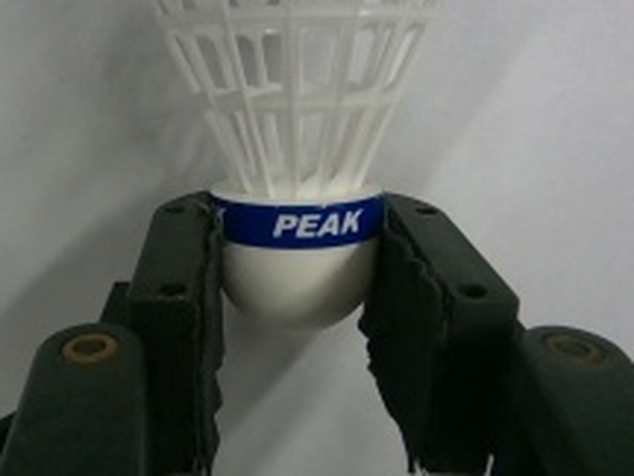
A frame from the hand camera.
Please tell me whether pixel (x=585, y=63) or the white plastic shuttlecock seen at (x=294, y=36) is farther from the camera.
Pixel (x=585, y=63).
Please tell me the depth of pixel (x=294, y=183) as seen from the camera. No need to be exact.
9 cm.
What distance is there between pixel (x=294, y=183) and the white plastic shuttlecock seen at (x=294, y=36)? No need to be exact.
2 cm.
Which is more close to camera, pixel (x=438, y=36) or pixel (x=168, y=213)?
Pixel (x=168, y=213).
